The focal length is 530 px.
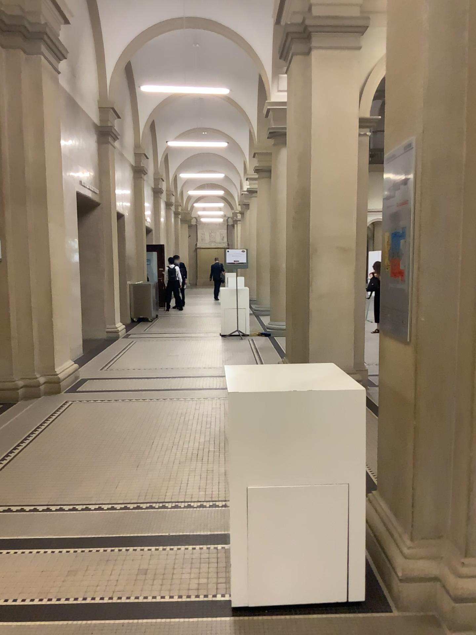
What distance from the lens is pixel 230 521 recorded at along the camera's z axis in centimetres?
230

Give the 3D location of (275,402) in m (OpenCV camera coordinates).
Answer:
(0.16, 0.39, 2.25)

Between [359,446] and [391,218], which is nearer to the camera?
[359,446]

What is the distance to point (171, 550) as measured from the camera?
282cm

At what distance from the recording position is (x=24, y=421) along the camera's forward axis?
4.90 metres

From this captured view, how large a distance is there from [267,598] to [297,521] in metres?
0.37

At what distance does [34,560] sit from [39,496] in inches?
31.0

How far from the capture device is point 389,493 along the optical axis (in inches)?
103

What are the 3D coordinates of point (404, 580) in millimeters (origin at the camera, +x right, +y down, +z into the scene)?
(741, 1196, 2334)

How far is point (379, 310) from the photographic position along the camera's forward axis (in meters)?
2.67

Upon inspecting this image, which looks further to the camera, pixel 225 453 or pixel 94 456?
pixel 94 456

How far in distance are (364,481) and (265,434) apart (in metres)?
0.59

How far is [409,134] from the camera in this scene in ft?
7.85

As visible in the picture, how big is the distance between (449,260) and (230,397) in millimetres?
1096

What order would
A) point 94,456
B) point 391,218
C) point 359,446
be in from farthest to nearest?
1. point 94,456
2. point 391,218
3. point 359,446

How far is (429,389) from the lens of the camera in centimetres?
234

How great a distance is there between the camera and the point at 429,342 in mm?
2322

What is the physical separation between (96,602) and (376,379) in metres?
1.71

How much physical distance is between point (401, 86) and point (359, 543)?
205 cm

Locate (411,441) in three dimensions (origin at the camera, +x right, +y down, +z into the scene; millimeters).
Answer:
(806, 604, 2430)

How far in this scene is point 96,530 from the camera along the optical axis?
3.02 meters

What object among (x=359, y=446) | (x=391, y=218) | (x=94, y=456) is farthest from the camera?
(x=94, y=456)
